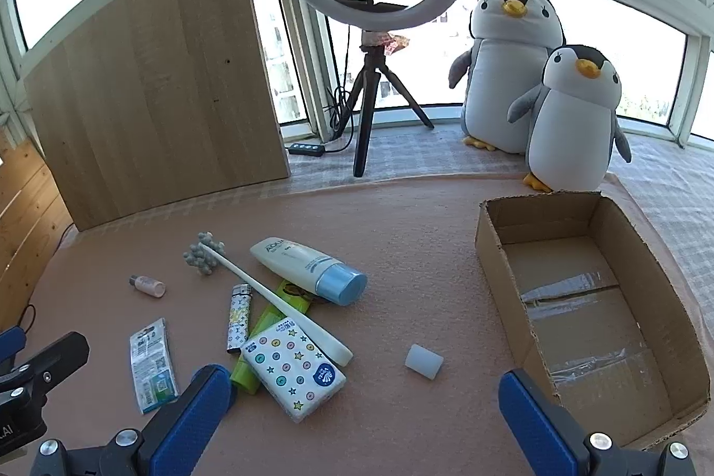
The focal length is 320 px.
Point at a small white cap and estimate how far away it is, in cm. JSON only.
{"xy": [422, 359], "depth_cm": 26.0}
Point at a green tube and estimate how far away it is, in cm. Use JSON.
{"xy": [247, 379], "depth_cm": 25.6}
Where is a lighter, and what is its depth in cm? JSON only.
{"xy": [238, 316], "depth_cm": 31.5}
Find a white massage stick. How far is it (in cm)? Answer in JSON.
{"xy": [276, 299], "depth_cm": 30.3}
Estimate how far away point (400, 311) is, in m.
0.305
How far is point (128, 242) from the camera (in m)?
0.460
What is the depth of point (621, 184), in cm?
37.8
